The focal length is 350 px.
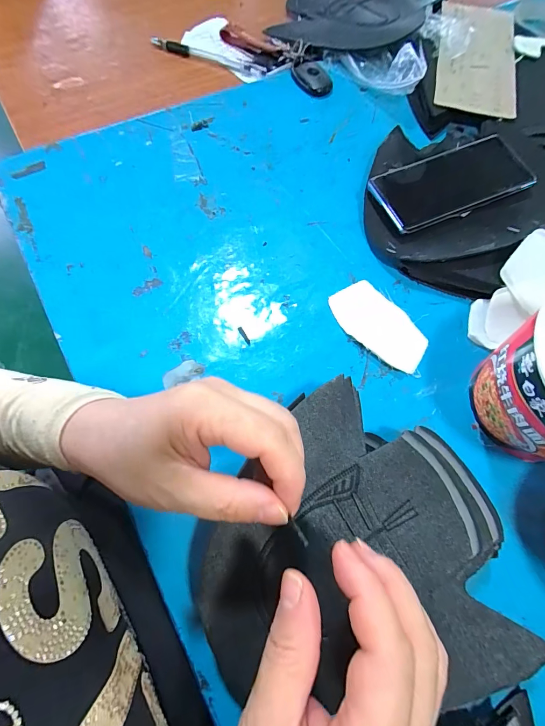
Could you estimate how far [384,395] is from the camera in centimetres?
30.8

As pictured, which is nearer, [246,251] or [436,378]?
[436,378]

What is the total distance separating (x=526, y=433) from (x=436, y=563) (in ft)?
0.375

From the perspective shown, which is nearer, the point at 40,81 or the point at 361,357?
the point at 361,357

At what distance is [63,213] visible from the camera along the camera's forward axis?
37.8cm

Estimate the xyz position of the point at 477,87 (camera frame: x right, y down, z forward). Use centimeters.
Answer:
(23.2, -30.9, 40.6)

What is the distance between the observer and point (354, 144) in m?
0.411

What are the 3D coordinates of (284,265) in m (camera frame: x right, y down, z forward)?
(0.013, -0.096, 0.353)

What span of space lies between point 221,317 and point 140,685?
0.866ft

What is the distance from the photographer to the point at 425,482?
0.236 metres

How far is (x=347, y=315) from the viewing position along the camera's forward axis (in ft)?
1.082

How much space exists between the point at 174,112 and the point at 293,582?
0.486 m

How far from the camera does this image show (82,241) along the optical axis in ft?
1.186

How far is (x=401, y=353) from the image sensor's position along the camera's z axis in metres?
0.319

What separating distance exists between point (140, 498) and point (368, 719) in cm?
12.3

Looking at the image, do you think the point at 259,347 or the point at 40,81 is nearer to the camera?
the point at 259,347

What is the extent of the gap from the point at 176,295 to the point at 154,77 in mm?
312

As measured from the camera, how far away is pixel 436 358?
31.8 centimetres

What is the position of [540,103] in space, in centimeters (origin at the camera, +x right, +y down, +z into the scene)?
(30.9, -29.6, 40.8)

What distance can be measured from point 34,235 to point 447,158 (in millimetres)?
422

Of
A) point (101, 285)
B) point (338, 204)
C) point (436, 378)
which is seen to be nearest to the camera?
point (436, 378)

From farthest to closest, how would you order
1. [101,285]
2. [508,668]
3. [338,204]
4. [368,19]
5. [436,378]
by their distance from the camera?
[368,19] > [338,204] > [101,285] > [436,378] > [508,668]

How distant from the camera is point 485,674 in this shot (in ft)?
0.629
